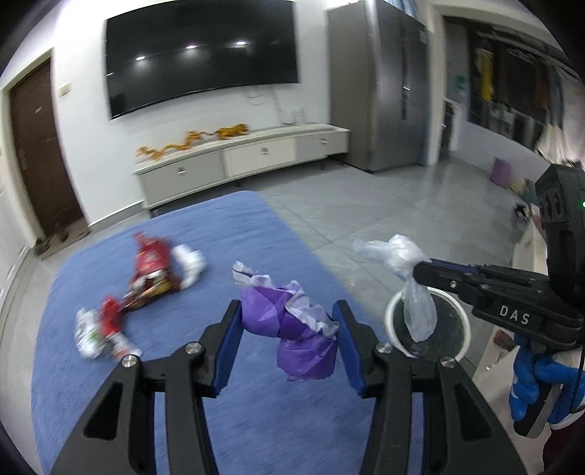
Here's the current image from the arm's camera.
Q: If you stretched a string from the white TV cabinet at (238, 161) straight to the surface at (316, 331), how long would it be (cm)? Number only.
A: 164.7
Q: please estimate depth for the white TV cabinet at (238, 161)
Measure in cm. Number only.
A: 155.8
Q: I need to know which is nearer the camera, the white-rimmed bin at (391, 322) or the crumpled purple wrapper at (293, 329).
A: crumpled purple wrapper
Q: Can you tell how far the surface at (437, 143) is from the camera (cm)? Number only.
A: 217.8
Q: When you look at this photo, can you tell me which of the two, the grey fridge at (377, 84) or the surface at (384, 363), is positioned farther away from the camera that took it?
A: grey fridge at (377, 84)
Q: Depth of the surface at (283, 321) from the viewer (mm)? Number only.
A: 109
